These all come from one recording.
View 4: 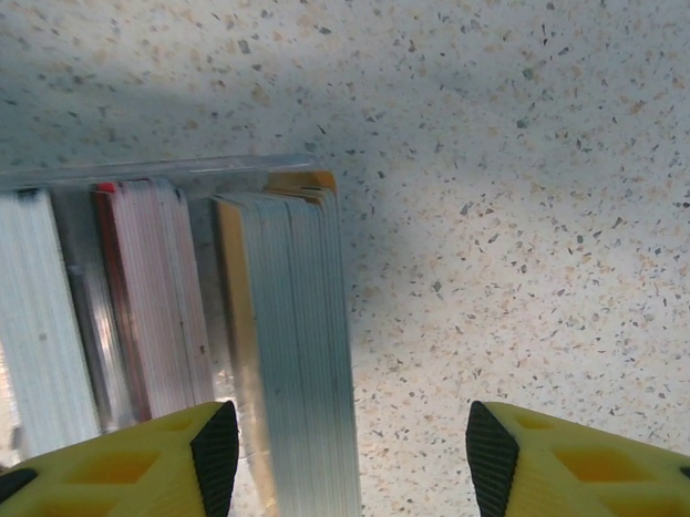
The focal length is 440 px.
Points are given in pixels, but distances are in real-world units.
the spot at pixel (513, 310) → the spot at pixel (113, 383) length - 14.3 cm.
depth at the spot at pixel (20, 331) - 10.7 cm.
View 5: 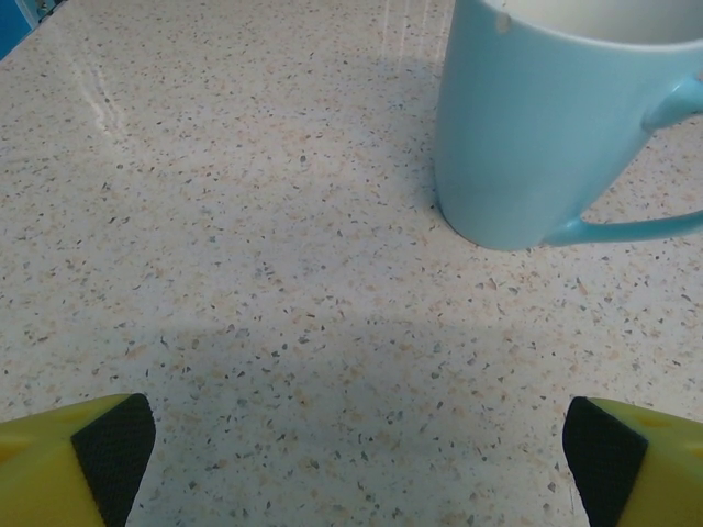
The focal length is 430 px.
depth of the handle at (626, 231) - 16.9 cm.
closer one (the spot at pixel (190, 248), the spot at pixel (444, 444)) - The spot at pixel (444, 444).
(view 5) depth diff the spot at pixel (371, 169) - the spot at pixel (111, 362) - 7.0 cm.
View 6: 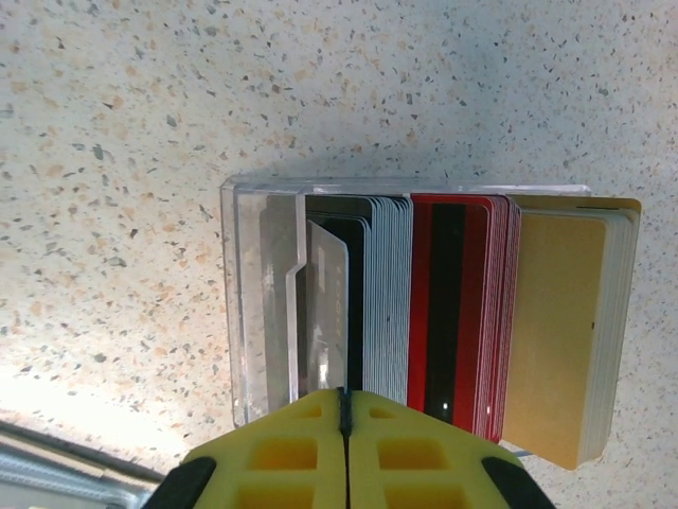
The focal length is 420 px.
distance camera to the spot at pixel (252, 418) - 18.0 cm.
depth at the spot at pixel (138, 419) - 16.2 cm.
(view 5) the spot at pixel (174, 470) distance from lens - 14.3 cm.
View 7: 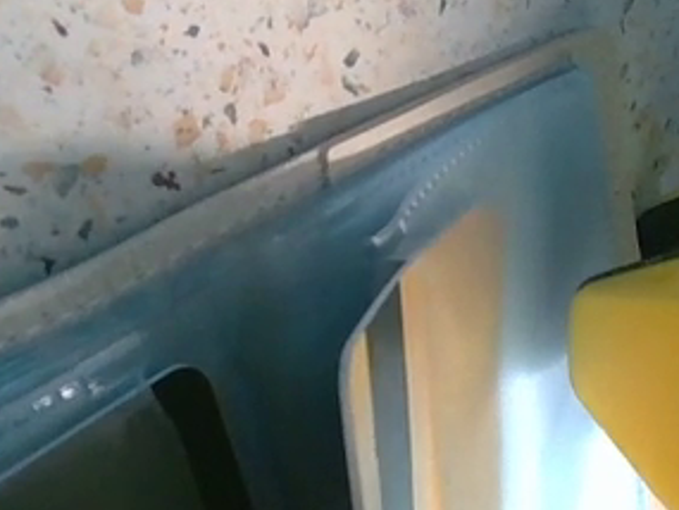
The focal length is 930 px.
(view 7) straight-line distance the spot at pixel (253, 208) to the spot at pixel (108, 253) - 1.6 cm.
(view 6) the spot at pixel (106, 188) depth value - 14.3 cm.
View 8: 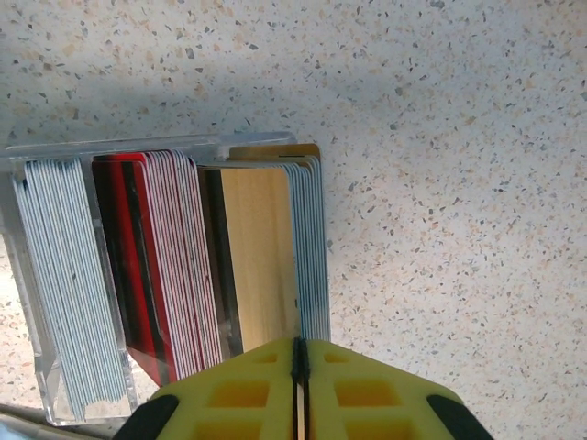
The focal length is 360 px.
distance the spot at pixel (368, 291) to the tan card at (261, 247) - 11.3 cm.
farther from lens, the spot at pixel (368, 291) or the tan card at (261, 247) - The spot at pixel (368, 291).
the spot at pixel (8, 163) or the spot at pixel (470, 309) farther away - The spot at pixel (470, 309).
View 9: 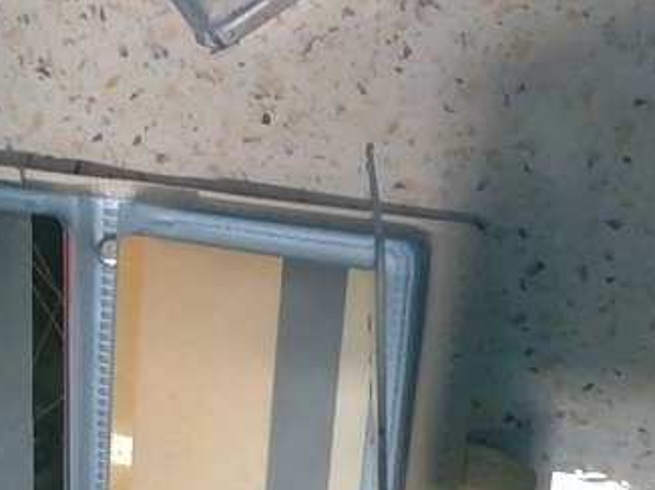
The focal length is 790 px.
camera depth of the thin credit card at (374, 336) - 13.9 cm.
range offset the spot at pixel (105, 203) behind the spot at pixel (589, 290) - 3.1 cm.
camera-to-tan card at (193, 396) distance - 15.9 cm.
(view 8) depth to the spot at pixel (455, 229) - 20.1 cm.
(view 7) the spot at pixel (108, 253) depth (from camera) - 8.3 cm.
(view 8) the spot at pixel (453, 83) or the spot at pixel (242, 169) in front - The spot at pixel (242, 169).
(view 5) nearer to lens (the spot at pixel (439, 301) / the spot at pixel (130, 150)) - The spot at pixel (439, 301).
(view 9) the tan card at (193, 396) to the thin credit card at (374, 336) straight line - 4.3 cm.
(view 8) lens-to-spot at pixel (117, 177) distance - 11.0 cm.
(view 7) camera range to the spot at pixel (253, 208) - 9.3 cm.
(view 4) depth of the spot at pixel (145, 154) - 15.5 cm.
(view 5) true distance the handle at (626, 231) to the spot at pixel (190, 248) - 18.8 cm.
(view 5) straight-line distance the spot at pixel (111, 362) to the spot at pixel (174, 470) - 5.1 cm.
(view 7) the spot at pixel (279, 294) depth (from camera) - 9.5 cm.
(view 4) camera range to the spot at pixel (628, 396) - 18.5 cm.
